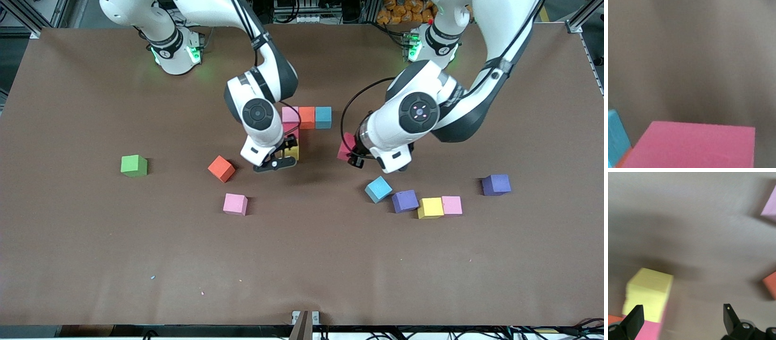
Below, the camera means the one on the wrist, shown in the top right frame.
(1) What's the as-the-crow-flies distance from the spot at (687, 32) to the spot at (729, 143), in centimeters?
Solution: Around 24.3 cm, point to point.
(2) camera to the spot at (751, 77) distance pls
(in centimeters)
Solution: Around 37.9 cm.
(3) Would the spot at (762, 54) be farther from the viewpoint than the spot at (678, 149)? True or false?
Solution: True
